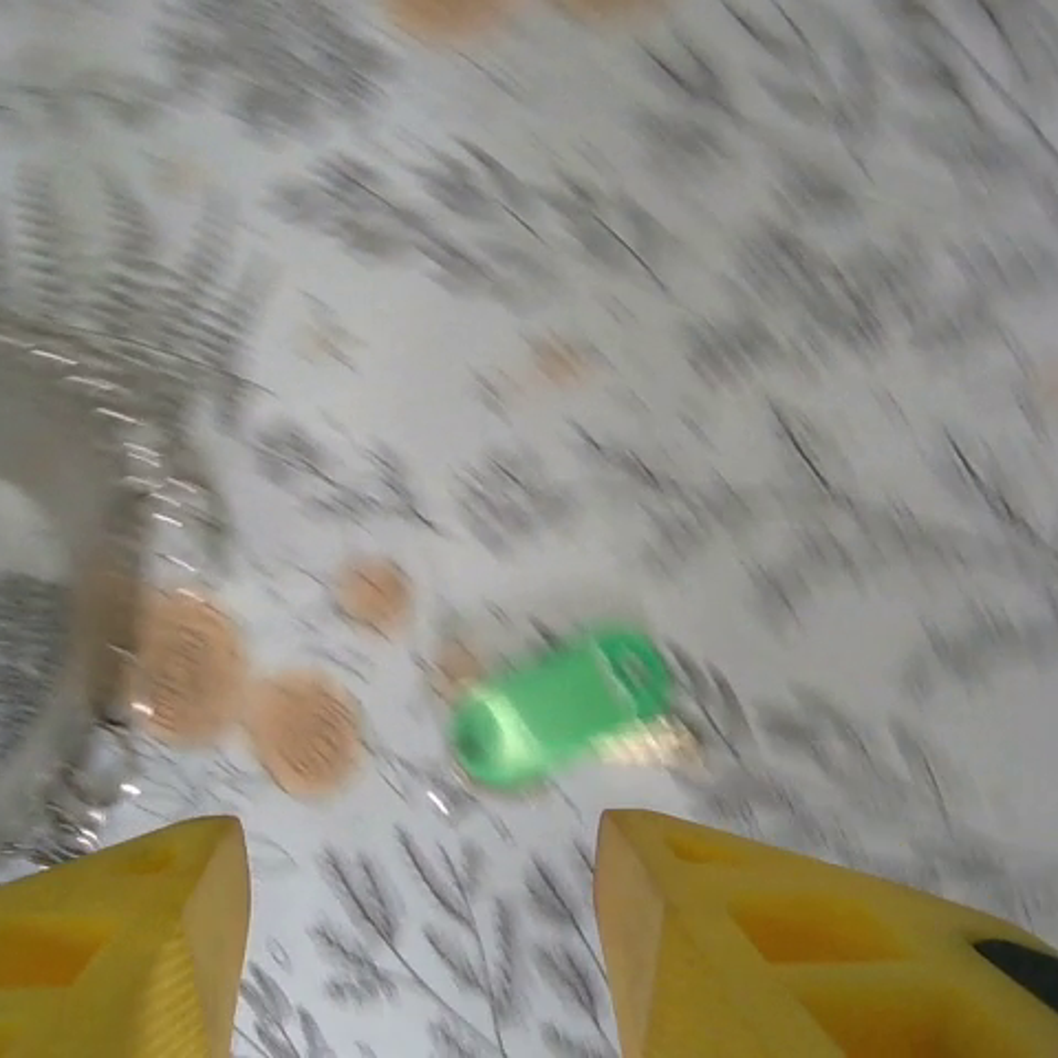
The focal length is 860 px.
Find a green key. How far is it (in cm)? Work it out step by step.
Location: (560, 706)
Edges: (458, 754), (662, 659)
Size in pixels = √((662 − 458)² + (754 − 659)²) = 225 px
Physical size ≈ 4.9 cm
Distance = focal length × physical size / size in pixels = 860 × 4.9 / 225 = 18.7 cm
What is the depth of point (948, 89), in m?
0.174
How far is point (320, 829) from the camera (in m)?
0.204
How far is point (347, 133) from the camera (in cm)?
22.6
